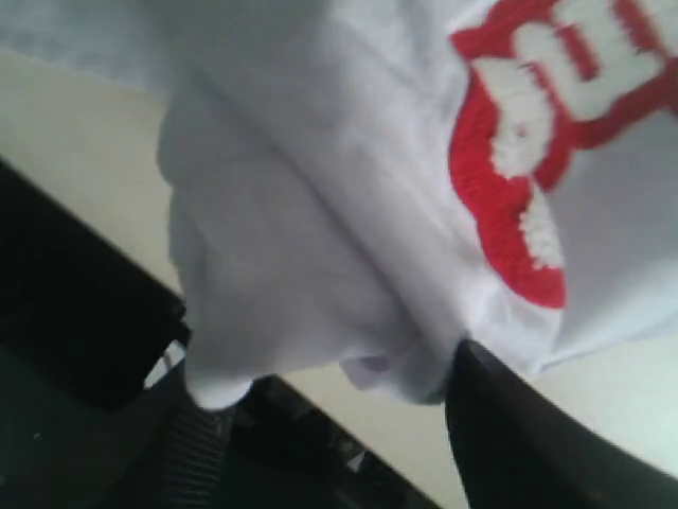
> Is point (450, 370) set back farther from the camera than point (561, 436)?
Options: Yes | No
Yes
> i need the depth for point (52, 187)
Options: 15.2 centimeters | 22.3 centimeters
22.3 centimeters
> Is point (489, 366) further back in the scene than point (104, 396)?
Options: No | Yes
No
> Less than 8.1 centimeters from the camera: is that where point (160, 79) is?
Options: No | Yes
No
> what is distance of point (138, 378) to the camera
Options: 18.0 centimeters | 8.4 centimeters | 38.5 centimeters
38.5 centimeters
